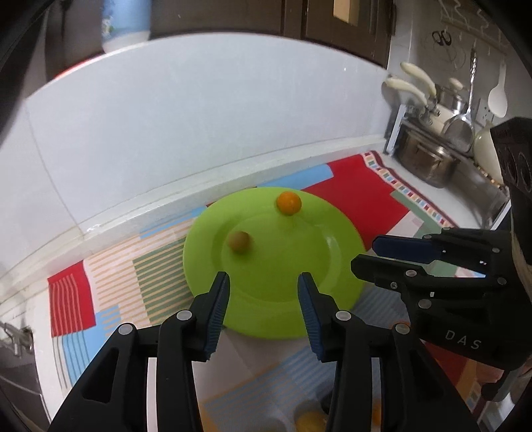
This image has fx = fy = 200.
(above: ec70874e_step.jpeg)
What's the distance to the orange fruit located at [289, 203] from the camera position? Approximately 27.7 cm
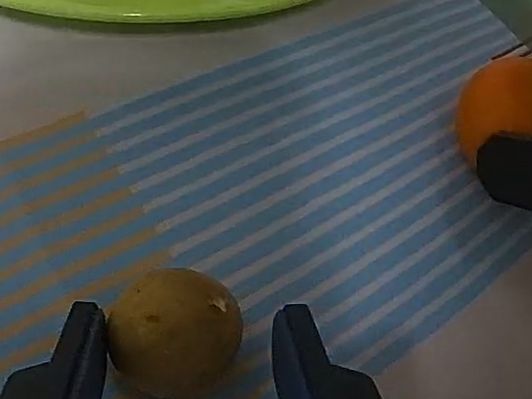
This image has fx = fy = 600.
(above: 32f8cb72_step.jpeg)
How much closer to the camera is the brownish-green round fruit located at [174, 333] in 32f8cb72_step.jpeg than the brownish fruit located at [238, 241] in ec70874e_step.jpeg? 11.9 cm
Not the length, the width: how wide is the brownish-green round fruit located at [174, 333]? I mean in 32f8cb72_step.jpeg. Approximately 2.8 cm
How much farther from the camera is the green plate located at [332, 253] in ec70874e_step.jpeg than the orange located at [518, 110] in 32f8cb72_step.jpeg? 9.7 cm
